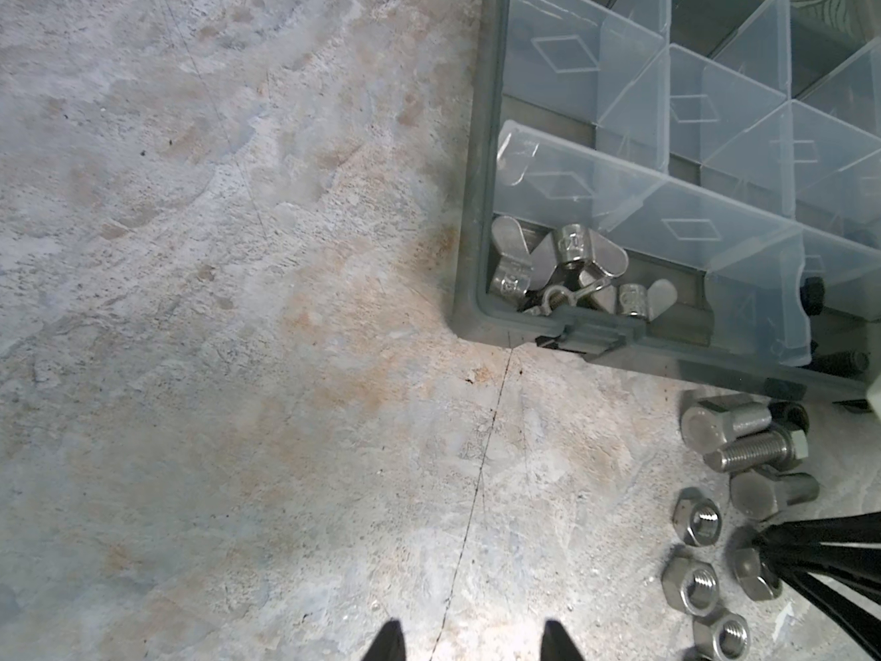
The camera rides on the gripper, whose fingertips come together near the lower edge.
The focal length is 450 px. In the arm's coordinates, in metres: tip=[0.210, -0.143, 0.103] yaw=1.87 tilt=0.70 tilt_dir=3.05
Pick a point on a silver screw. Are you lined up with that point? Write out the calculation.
Silver screw: at (775, 448)
Spot straight below the gripper: (395, 556)
Gap right in the image ≈ 0.197 m
Gap up in the image ≈ 0.043 m
Image right, in the arm's axes = (cos(yaw), sin(yaw)) = (cos(1.87), sin(1.87)) = (-0.295, 0.956)
Image up, in the arm's axes = (-sin(yaw), cos(yaw)) = (-0.956, -0.295)
Move = gap right · image right + gap up · image up = 0.197 · (-0.295, 0.956) + 0.043 · (-0.956, -0.295) = (-0.099, 0.176) m
Target = tip + move = (0.210, -0.143) + (-0.099, 0.176) = (0.111, 0.033) m
Distance to move = √((-0.099)² + 0.176²) = 0.202 m
Lined up (within 0.02 m)? 0.202 ≥ 0.02, so no
